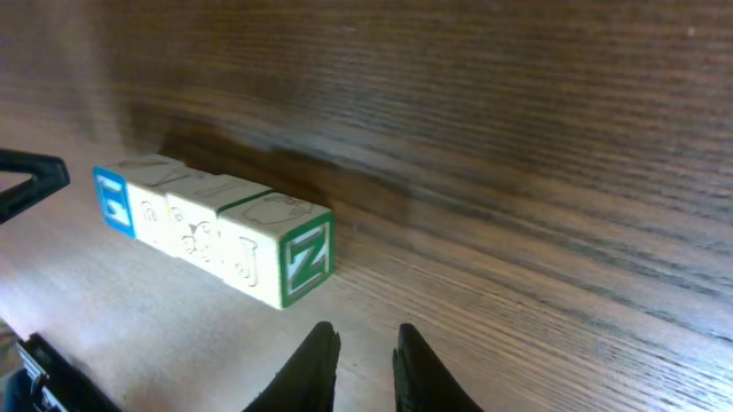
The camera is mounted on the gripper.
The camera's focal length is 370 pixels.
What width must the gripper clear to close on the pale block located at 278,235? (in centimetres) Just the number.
3.9

